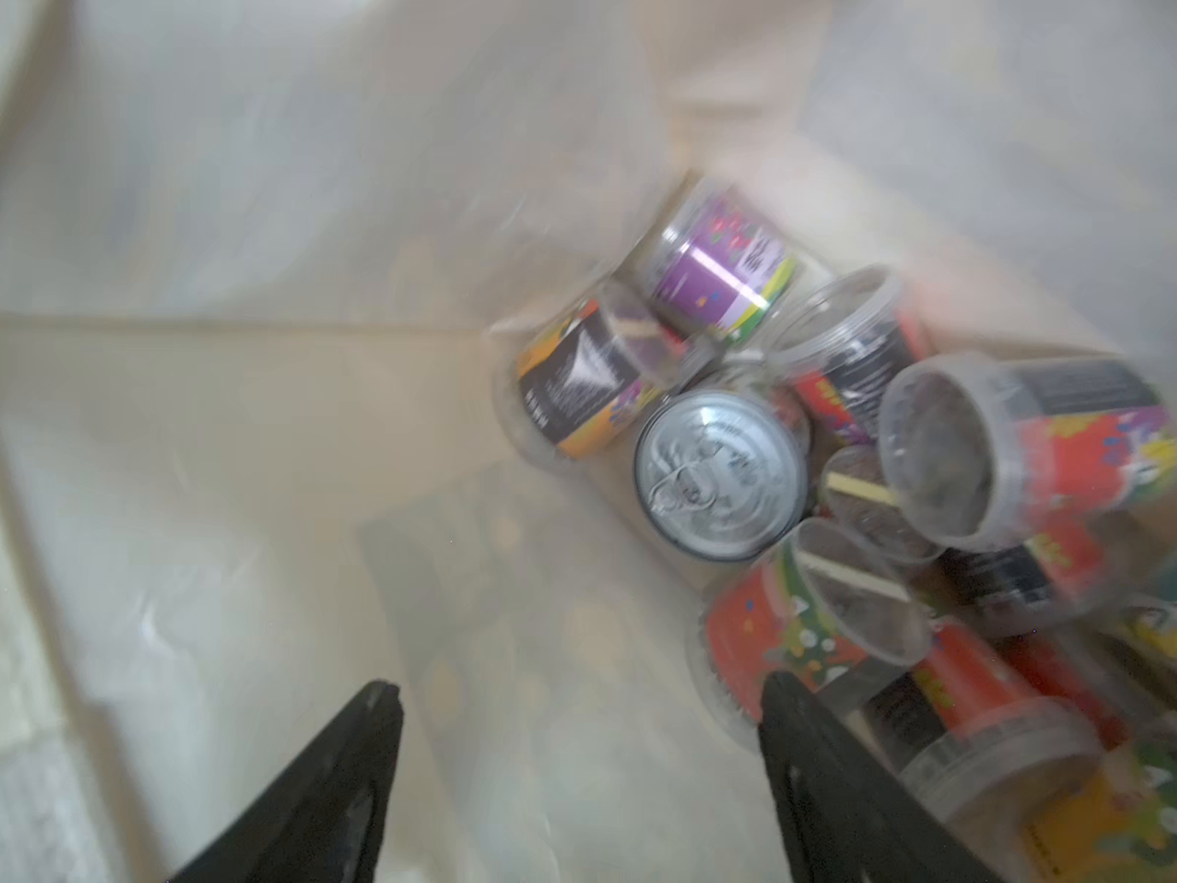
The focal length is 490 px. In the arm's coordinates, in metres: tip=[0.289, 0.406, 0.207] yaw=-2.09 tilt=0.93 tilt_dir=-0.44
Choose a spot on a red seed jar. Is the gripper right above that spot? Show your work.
Red seed jar: at (809, 633)
Going straight down, the gripper lands at: (613, 702)
Gap right in the image ~ 0.069 m
Gap up in the image ~ 0.020 m
Image right, in the arm's axes = (cos(yaw), sin(yaw)) = (cos(-2.09), sin(-2.09)) = (-0.496, -0.868)
Image up, in the arm's axes = (-sin(yaw), cos(yaw)) = (0.868, -0.496)
Move = gap right * image right + gap up * image up = 0.069 * (-0.496, -0.868) + 0.020 * (0.868, -0.496) = (-0.017, -0.070) m
Target = tip + move = (0.289, 0.406) + (-0.017, -0.070) = (0.272, 0.336) m
Distance to move = sqrt((-0.017)**2 + (-0.070)**2) = 0.072 m
Lined up (within 0.02 m)? 0.072 >= 0.02, so no
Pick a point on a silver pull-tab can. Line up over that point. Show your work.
Silver pull-tab can: at (719, 479)
Going straight down, the gripper lands at: (613, 702)
Gap right in the image ~ 0.048 m
Gap up in the image ~ 0.080 m
Image right, in the arm's axes = (cos(yaw), sin(yaw)) = (cos(-2.09), sin(-2.09)) = (-0.496, -0.868)
Image up, in the arm's axes = (-sin(yaw), cos(yaw)) = (0.868, -0.496)
Move = gap right * image right + gap up * image up = 0.048 * (-0.496, -0.868) + 0.080 * (0.868, -0.496) = (0.046, -0.081) m
Target = tip + move = (0.289, 0.406) + (0.046, -0.081) = (0.335, 0.325) m
Distance to move = sqrt(0.046**2 + (-0.081)**2) = 0.093 m
Already lined up (within 0.02 m)? 0.093 >= 0.02, so no
